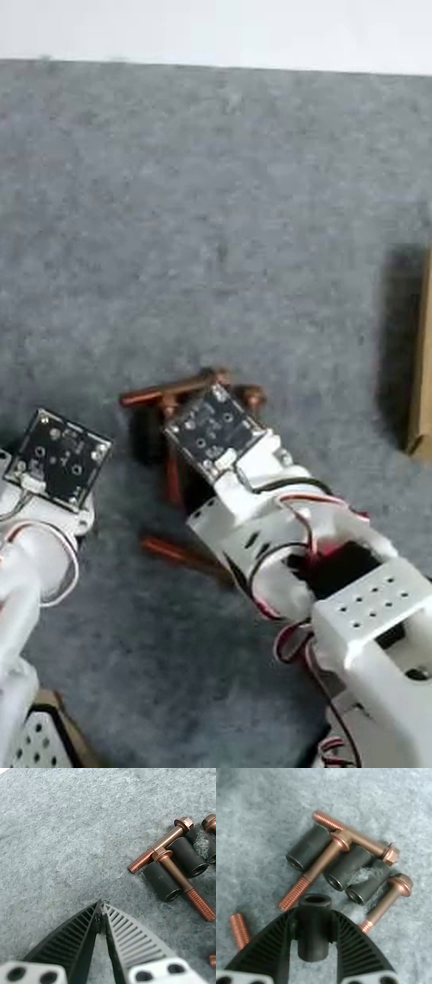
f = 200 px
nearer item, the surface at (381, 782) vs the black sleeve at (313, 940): The black sleeve at (313, 940).
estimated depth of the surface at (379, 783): 0.192 meters.
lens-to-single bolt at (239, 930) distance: 0.133 meters.
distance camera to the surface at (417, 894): 0.166 meters.
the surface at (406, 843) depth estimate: 0.178 meters.
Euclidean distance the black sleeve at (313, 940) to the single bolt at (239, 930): 0.054 meters.
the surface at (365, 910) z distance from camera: 0.150 meters.
